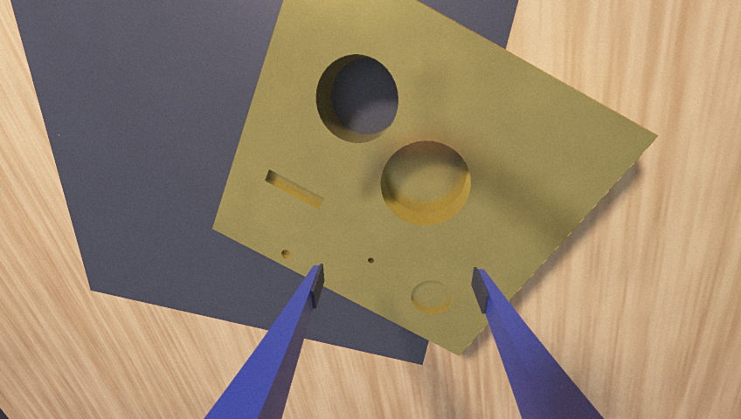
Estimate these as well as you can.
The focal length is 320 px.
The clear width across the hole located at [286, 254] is 0.7 cm.
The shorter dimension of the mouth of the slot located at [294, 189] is 0.9 cm.
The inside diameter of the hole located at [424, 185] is 5.3 cm.
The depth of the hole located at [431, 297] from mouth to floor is 0.4 cm.
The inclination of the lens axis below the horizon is 66 deg.
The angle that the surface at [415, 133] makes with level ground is 0 deg.
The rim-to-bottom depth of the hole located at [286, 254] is 0.4 cm.
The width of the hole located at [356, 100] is 4.7 cm.
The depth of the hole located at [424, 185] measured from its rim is 2.2 cm.
